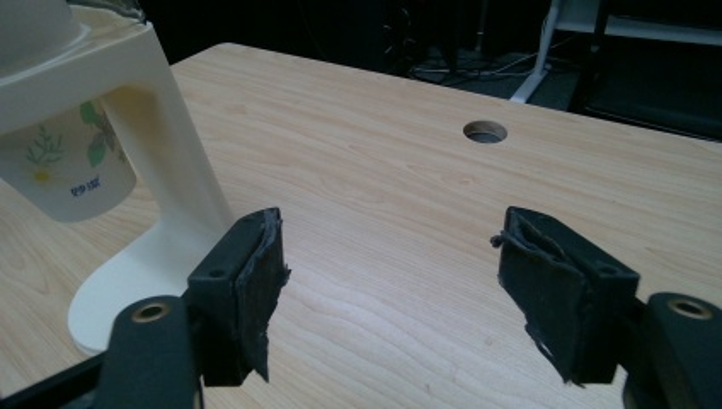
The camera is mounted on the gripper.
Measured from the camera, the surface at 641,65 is 100.0 cm away.
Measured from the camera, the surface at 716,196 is 33.3 cm away.
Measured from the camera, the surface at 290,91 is 54.6 cm away.
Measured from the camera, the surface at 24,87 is 15.3 cm away.
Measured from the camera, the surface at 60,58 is 16.3 cm away.
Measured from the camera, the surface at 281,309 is 27.9 cm away.
